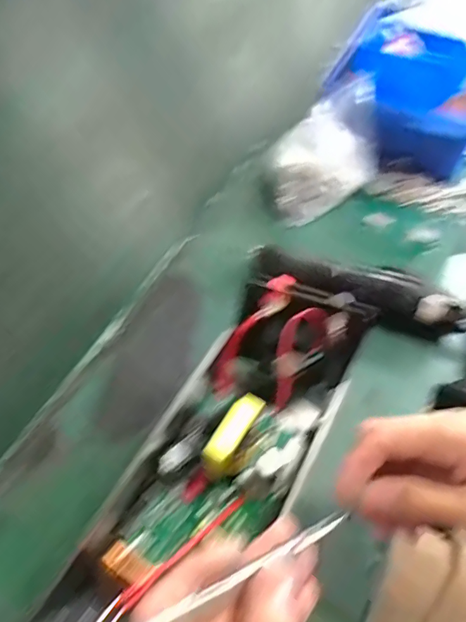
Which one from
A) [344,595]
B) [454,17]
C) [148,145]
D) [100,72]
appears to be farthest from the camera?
[148,145]

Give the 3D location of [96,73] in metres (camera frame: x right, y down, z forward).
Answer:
(-0.323, -0.562, 1.084)

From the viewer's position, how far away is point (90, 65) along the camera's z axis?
106.9 centimetres

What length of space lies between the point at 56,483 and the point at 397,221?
428 mm

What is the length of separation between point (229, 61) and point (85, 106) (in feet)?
3.247

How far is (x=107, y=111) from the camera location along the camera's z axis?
114.8cm

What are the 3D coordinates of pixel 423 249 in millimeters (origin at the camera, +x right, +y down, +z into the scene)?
(210, -68, 503)

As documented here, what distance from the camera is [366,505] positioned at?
0.251 m

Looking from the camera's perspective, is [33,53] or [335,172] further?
[33,53]

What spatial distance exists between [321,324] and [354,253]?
7.87 inches

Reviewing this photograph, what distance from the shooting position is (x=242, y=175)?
561 mm

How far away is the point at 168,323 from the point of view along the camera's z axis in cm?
42.9

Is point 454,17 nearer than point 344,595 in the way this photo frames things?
No

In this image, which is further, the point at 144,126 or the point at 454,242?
the point at 144,126

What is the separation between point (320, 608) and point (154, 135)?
1.153m

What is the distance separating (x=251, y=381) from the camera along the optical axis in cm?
38.9

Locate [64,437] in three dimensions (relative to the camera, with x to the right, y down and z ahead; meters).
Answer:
(-0.132, 0.099, 0.357)

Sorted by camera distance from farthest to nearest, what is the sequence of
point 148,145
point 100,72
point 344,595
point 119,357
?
point 148,145 > point 100,72 > point 119,357 > point 344,595

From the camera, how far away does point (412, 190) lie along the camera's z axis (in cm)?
54.0

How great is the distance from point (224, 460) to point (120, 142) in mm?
1085

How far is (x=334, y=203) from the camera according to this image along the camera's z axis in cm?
52.1

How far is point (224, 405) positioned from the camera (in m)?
0.353

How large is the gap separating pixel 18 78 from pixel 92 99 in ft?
0.551
